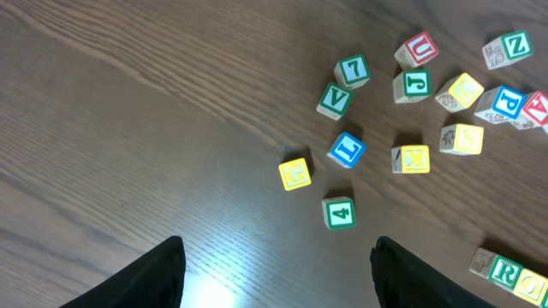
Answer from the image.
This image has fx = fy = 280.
Query: Which vertical edge of the picture, right or left, is furthest from the yellow block at (467, 89)?
Result: Left
Query: If the image's left-right axis were kept as is, which side of the yellow block at (467, 89) would the yellow cube at (294, 169) be on: left or right?
Result: Left
